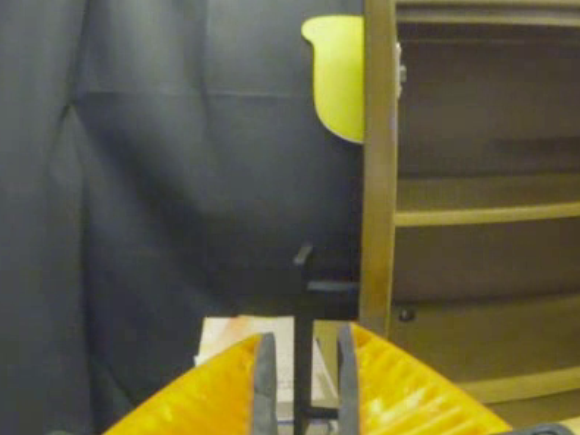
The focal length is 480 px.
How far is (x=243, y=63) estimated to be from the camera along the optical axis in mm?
1021

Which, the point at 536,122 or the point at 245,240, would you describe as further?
the point at 245,240

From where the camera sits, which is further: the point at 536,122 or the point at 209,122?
the point at 209,122

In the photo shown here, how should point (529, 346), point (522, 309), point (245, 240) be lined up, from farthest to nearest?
point (245, 240)
point (522, 309)
point (529, 346)

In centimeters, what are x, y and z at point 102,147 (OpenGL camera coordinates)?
(-44.9, 16.9, -104.6)

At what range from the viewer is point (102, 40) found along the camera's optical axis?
983 mm

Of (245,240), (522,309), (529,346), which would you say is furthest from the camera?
(245,240)

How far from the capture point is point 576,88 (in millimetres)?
794

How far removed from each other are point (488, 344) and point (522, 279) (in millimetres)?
247

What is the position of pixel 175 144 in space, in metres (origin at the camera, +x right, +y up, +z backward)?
(-0.265, 0.183, -1.050)

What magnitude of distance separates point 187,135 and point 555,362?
915 mm

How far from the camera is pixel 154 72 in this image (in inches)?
39.68

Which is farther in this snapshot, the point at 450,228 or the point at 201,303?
the point at 201,303

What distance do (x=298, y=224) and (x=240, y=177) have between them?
0.605 ft

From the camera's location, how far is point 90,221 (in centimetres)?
108.1

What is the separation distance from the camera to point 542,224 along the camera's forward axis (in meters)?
0.887

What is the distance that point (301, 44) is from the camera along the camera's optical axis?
1015mm

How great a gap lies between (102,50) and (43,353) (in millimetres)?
802

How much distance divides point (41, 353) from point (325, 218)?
0.731 meters

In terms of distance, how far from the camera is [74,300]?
38.52 inches

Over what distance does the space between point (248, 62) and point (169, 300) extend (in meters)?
0.684

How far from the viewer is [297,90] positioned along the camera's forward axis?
103.7 cm

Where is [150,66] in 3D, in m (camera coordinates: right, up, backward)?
(-0.330, 0.383, -1.003)
